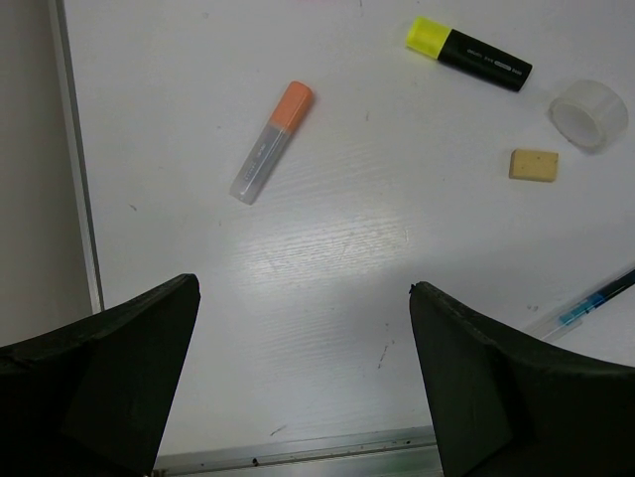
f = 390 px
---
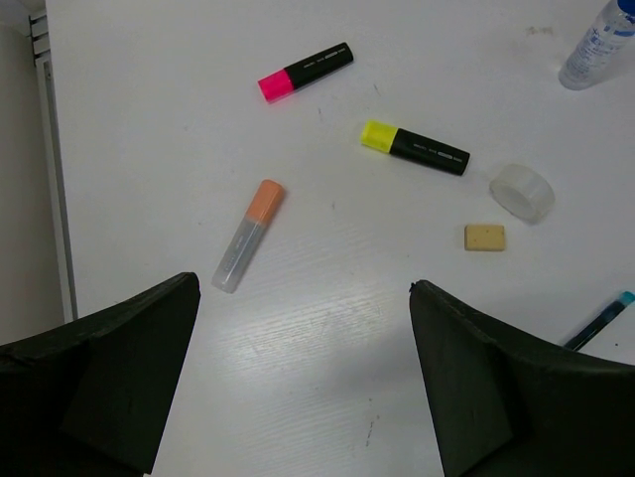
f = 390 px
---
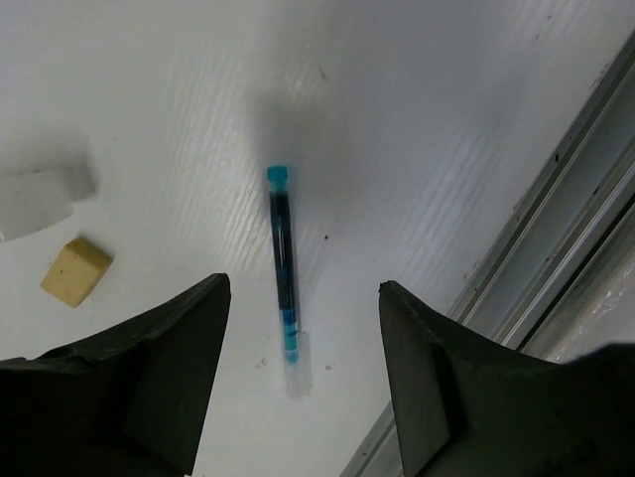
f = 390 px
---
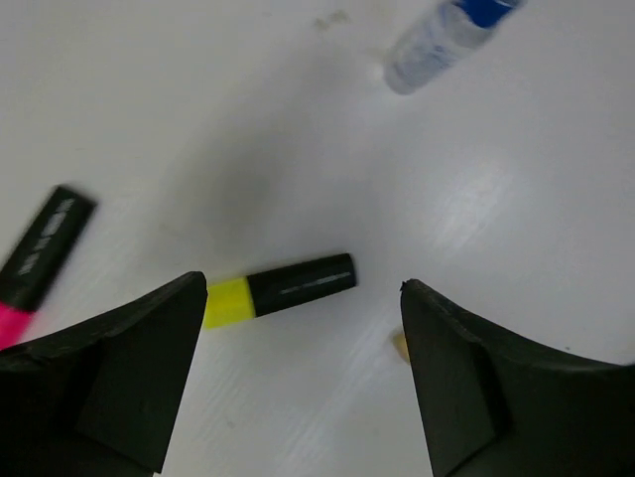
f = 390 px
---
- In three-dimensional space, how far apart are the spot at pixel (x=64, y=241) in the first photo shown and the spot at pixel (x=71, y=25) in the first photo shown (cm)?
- I get 22.9 centimeters.
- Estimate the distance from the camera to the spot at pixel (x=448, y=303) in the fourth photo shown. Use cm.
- About 11.6 centimeters from the camera.
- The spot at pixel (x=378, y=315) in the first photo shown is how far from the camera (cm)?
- 33.6 centimeters from the camera.
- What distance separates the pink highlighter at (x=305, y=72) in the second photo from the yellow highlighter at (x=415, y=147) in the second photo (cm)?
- They're about 14.4 centimeters apart.
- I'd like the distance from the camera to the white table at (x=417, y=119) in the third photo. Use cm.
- Depth: 17.3 centimeters.
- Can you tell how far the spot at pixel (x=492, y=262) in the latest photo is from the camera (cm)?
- Around 29.8 centimeters.
